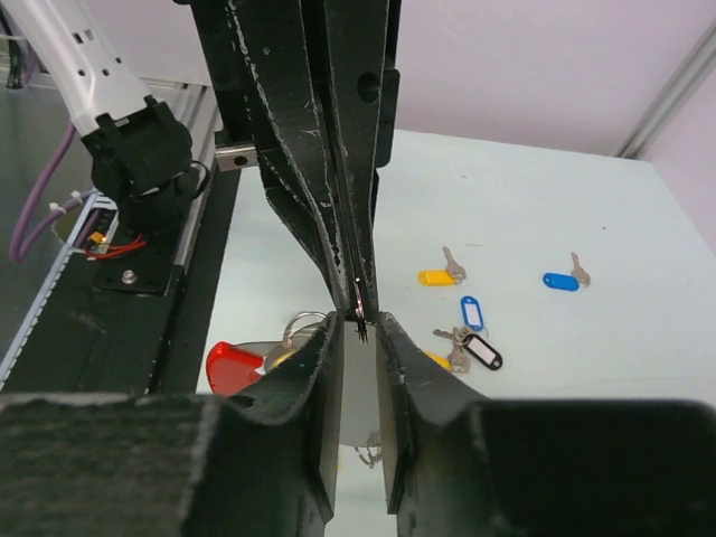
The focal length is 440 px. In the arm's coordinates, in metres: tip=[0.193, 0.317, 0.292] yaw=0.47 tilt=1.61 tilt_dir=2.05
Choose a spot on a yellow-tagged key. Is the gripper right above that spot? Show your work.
Yellow-tagged key: at (429, 276)
Spot straight below the gripper: (352, 343)
Offset right in the image ≈ 0.127 m
Offset up in the image ≈ 0.256 m
Image right, in the arm's axes = (cos(yaw), sin(yaw)) = (cos(0.47), sin(0.47)) = (0.892, 0.453)
Image up, in the arm's axes = (-sin(yaw), cos(yaw)) = (-0.453, 0.892)
Move = offset right × image right + offset up × image up = 0.127 × (0.892, 0.453) + 0.256 × (-0.453, 0.892) = (-0.003, 0.286) m
New position = tip + move = (0.193, 0.317) + (-0.003, 0.286) = (0.190, 0.603) m
Distance to move = √((-0.003)² + 0.286²) = 0.286 m
Lined up (within 0.02 m)? 0.286 ≥ 0.02, so no
